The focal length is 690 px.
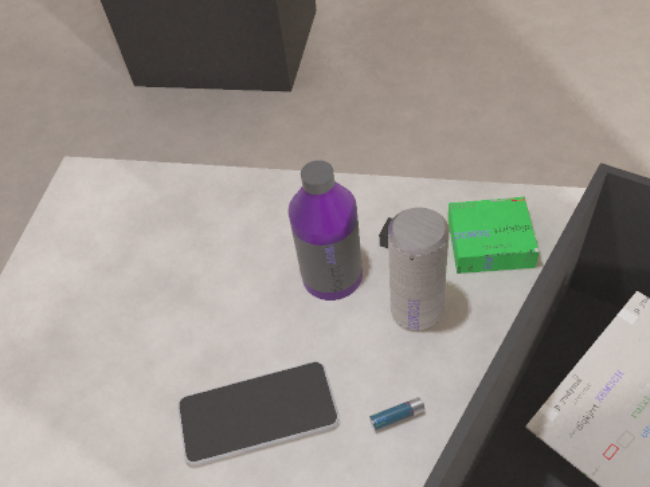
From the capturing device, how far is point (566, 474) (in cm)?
59.5

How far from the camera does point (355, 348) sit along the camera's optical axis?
69.2cm

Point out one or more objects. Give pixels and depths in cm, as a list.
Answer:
- battery (396, 413): 63.0 cm
- bottle (325, 234): 64.2 cm
- can (418, 267): 60.9 cm

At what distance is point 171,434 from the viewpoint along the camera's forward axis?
0.65 metres

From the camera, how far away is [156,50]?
183.6 cm

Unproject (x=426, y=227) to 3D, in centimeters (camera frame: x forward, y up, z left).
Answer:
(60.7, 1.4, -8.8)

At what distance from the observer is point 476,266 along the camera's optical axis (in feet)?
2.38

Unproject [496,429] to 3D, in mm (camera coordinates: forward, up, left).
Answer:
(624, -168, -153)

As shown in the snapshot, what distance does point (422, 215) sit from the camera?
61.6cm

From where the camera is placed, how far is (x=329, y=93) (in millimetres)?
1857

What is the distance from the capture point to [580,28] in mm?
1915
